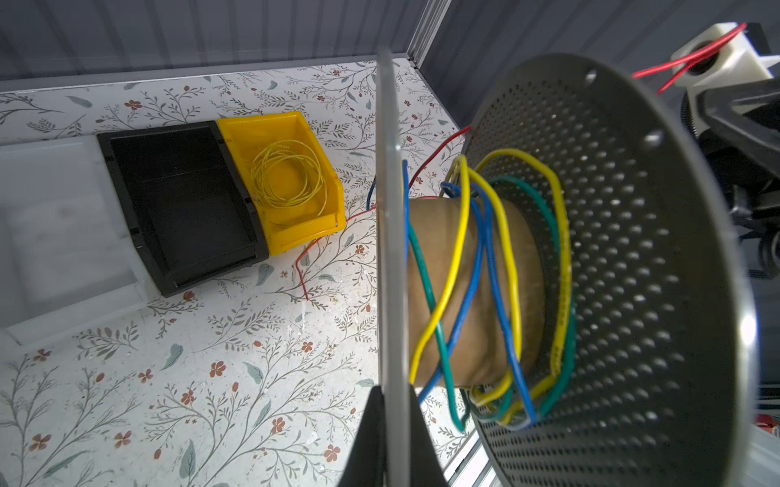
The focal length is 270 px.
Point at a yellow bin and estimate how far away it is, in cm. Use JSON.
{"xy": [258, 134], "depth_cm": 40.7}
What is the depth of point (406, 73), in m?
0.712
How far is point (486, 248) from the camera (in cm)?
10.3
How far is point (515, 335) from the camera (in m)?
0.097
